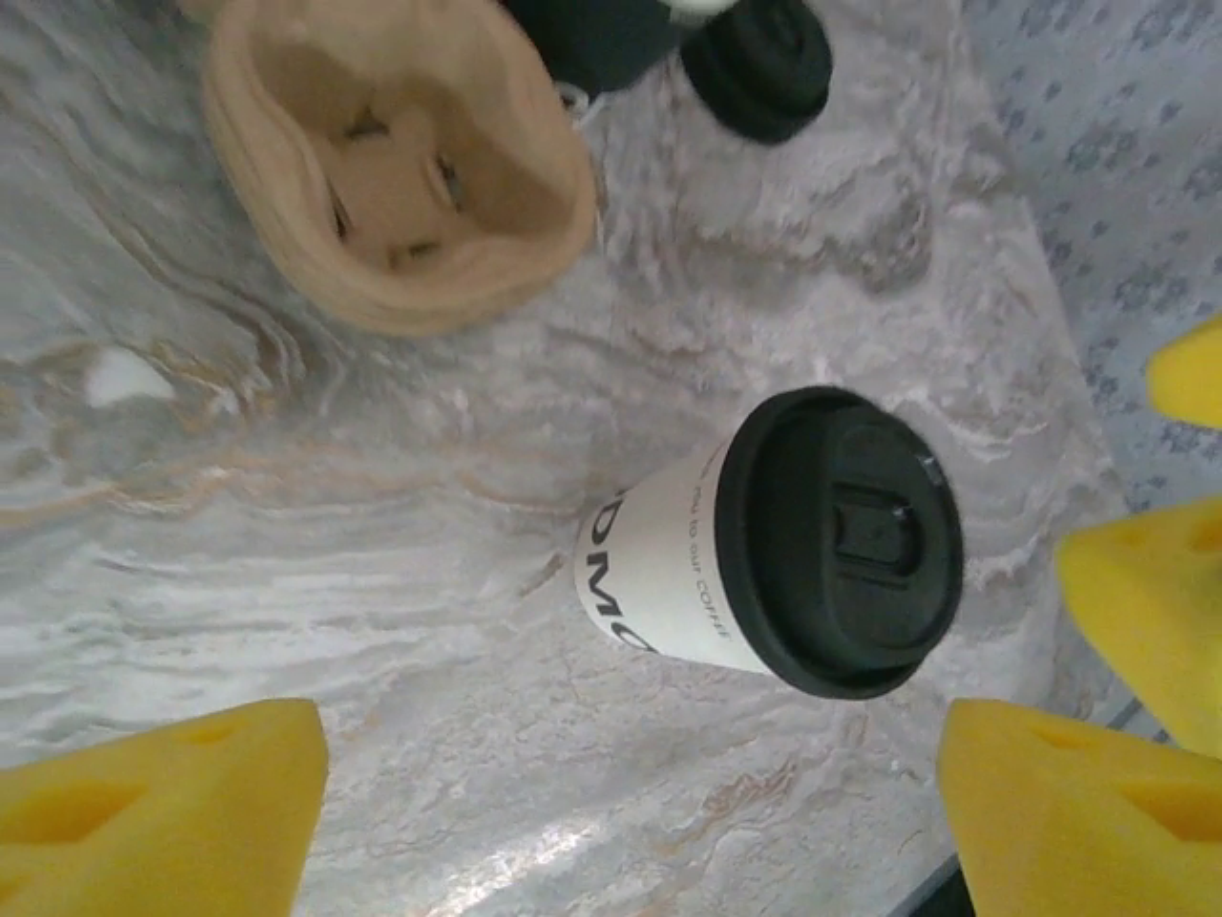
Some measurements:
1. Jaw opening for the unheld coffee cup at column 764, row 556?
approximately 11.1 centimeters
